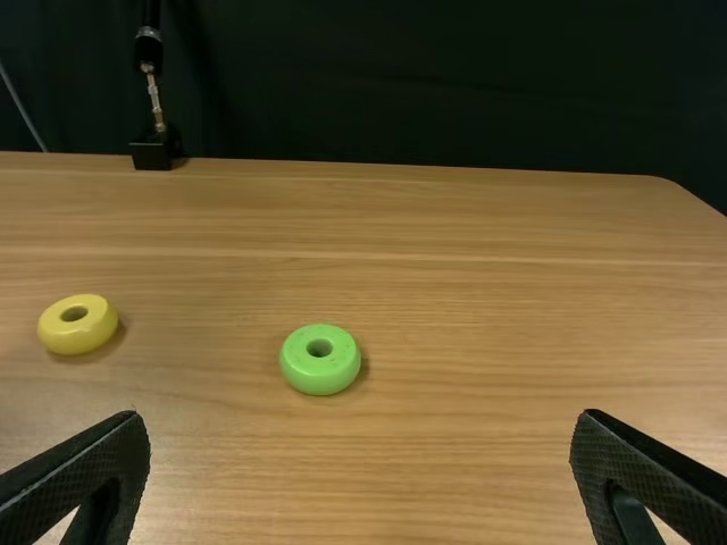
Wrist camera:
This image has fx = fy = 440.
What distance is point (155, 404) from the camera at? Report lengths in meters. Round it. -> 0.27 m
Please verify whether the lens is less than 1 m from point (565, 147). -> Yes
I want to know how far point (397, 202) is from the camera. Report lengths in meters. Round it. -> 0.51 m
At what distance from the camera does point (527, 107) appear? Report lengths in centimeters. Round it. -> 62 cm
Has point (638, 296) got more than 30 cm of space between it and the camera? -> Yes
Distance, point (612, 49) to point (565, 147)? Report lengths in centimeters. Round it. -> 13 cm
